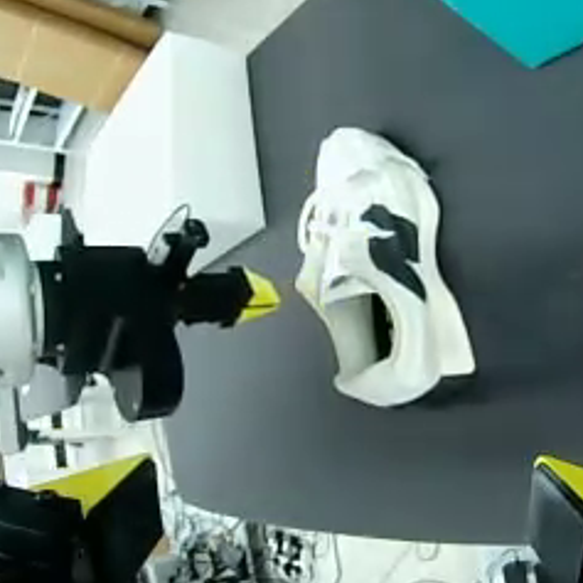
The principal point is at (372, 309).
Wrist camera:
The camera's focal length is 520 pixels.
Prompt: Give the position of the white shoe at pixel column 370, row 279 in the camera frame (x right, y down, z forward), in metres.
Response: (0.018, -0.003, 0.432)

Prompt: Along the camera axes (x right, y down, z forward), how far is the teal shoebox from the camera in each direction? Give signed values in metres.
Response: (0.136, -0.207, 0.338)

